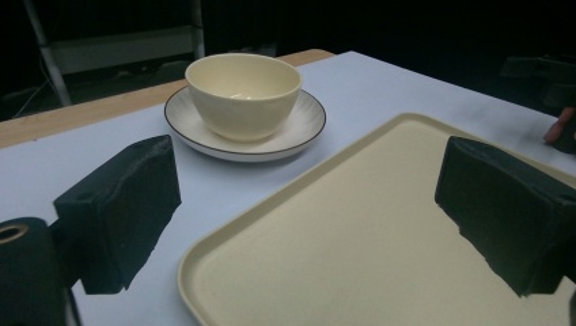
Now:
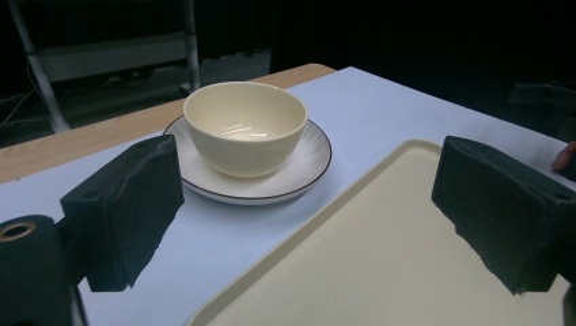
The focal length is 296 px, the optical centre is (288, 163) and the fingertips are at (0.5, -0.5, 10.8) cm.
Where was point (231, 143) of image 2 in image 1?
[229, 100]
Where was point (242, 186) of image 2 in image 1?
[240, 148]
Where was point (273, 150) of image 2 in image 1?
[268, 109]
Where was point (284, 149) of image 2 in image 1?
[278, 112]
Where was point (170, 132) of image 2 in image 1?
[173, 102]
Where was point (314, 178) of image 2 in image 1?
[308, 139]
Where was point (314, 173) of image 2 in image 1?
[308, 136]
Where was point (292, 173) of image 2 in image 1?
[288, 138]
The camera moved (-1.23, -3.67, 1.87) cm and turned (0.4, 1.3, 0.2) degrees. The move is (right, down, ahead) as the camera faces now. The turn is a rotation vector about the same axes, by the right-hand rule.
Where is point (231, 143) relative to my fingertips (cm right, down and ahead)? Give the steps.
In image 1: (229, 100)
Lens distortion: small
With the camera's turn undone = (229, 100) rotated by (-0.4, -1.3, -0.2) degrees = (222, 102)
Shift in y = 102 − 143 = -41 px
Pixels from centre = 102 − 163 = -61 px
Depth = (focal length × move down − pixels from centre × move ahead) / shift = (296 × (-3.67) − (-61) × 1.87) / (-41) = (-1086.32 − (-114.07)) / (-41) = -972.25 / (-41) = 23.7 cm
Right of the camera = (x − centre x) × depth / focal length = (231 − 288) × 23.7 / 296 = -4.6 cm
Down from the camera = (y − centre y) × depth / focal length = (143 − 163) × 23.7 / 296 = -1.6 cm
Offset = (right, down, depth) − fingertips = (-4.6, -1.6, 23.7) − (0.5, -0.5, 10.8) = (-5.1, -1.1, 12.9) cm
Is that point where the fingertips would close? no
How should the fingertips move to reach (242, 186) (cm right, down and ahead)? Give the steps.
In image 1: (240, 148)
Lens distortion: small
With the camera's turn undone = (240, 148) rotated by (-0.4, -1.3, -0.2) degrees = (233, 150)
Shift in y = 150 − 186 = -36 px
Pixels from centre = 150 − 163 = -13 px
Depth = (focal length × move down − pixels from centre × move ahead) / shift = (296 × (-3.67) − (-13) × 1.87) / (-36) = (-1086.32 − (-24.31)) / (-36) = -1062.01 / (-36) = 29.5 cm
Right of the camera = (x − centre x) × depth / focal length = (242 − 288) × 29.5 / 296 = -4.6 cm
Down from the camera = (y − centre y) × depth / focal length = (186 − 163) × 29.5 / 296 = 2.3 cm
Offset = (right, down, depth) − fingertips = (-4.6, 2.3, 29.5) − (0.5, -0.5, 10.8) = (-5.1, 2.8, 18.7) cm
Is that point where the fingertips would close? no
